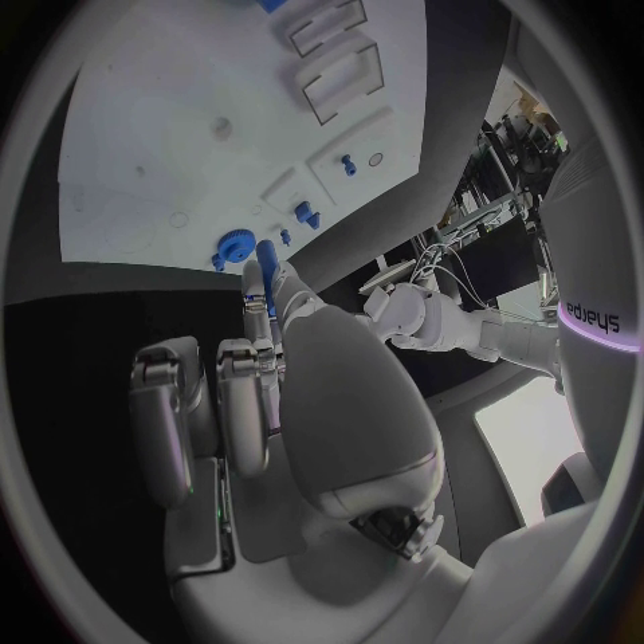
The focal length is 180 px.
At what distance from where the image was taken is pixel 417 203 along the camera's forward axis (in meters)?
0.387

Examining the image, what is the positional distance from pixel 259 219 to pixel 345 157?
0.439ft

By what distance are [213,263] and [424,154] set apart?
38.5 cm

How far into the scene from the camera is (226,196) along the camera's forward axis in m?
0.168

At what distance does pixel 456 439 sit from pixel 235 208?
2091mm

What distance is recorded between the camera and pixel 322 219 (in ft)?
0.996

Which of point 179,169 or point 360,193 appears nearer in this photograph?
point 179,169

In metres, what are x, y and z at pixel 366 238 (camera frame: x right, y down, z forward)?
(0.142, -0.191, 0.482)

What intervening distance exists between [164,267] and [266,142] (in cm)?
20.8

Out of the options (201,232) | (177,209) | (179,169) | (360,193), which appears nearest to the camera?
(179,169)

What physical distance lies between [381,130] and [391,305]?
0.223 meters

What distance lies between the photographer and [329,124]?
144 millimetres

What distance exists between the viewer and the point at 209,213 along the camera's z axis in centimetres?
17.6

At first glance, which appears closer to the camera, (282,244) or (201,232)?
(201,232)

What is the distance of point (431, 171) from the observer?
10.80 inches

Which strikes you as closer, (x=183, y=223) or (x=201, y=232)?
(x=183, y=223)

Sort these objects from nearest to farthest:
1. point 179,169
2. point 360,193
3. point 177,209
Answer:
point 179,169 → point 177,209 → point 360,193

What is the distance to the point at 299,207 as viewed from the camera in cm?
23.7

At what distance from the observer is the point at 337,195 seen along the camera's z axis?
0.255 metres

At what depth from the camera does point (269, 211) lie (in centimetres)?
22.9

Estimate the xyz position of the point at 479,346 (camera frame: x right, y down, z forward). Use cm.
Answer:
(44.0, 5.5, 37.0)

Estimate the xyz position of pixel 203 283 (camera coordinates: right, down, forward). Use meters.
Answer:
(-0.225, -0.060, 0.312)

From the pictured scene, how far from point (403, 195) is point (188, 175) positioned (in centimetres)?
39.3
